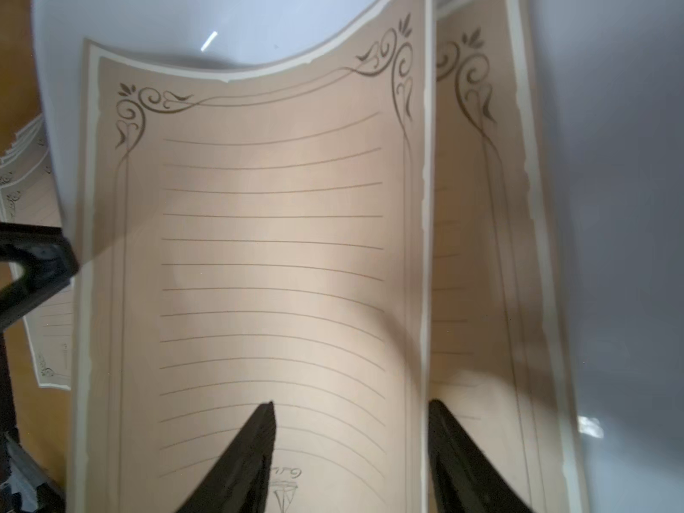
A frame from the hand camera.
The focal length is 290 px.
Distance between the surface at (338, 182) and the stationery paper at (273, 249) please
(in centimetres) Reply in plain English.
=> roughly 4.6 centimeters
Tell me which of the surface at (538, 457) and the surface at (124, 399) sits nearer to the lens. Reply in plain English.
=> The surface at (538, 457) is in front.
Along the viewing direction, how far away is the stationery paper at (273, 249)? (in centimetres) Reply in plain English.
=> The depth is 14.5 centimeters.
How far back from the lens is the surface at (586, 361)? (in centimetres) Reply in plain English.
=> Looks like 9.2 centimeters.
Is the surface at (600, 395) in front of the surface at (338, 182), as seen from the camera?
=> yes
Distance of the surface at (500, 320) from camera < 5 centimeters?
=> no
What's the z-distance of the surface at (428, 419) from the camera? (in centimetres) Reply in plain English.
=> That's 9.1 centimeters.
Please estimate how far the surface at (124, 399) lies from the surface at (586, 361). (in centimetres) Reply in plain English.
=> The distance is about 17.8 centimeters.
